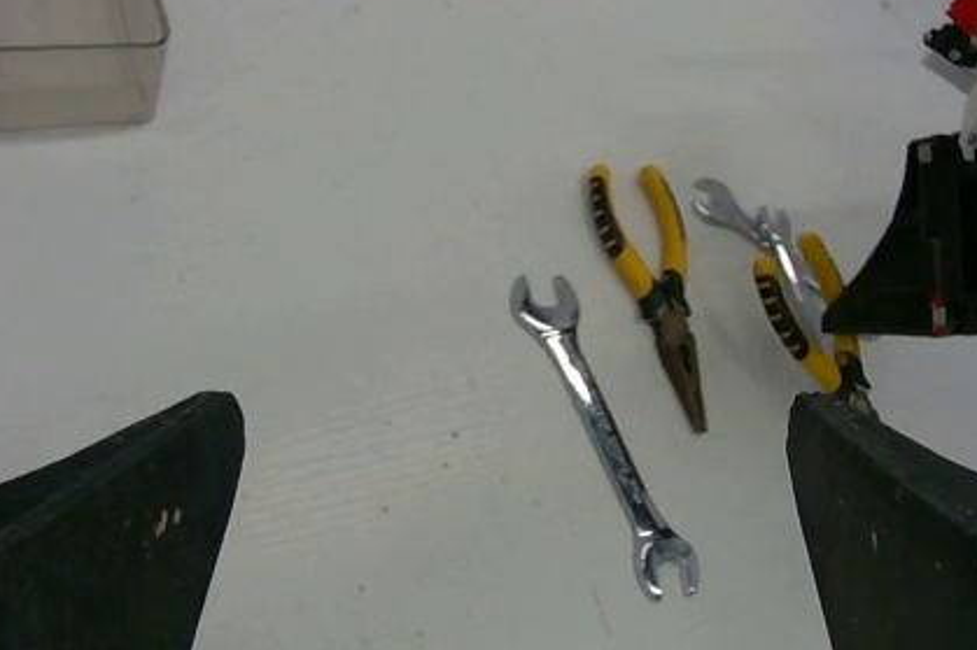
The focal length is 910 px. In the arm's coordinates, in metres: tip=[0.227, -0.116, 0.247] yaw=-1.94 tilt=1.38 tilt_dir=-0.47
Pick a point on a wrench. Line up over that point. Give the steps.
Wrench: at (549, 322)
Spot straight below the gripper: (233, 621)
Gap right in the picture ≈ 0.138 m
Gap up in the picture ≈ 0.159 m
Picture right, in the arm's axes = (cos(yaw), sin(yaw)) = (cos(-1.94), sin(-1.94)) = (-0.361, -0.933)
Picture up, in the arm's axes = (-sin(yaw), cos(yaw)) = (0.933, -0.361)
Move = gap right * picture right + gap up * picture up = 0.138 * (-0.361, -0.933) + 0.159 * (0.933, -0.361) = (0.099, -0.186) m
Goal = tip + move = (0.227, -0.116) + (0.099, -0.186) = (0.326, -0.302) m
Distance to move = sqrt(0.099^2 + (-0.186)^2) = 0.211 m
Lined up before the move (within 0.02 m)? 0.211 >= 0.02, so no
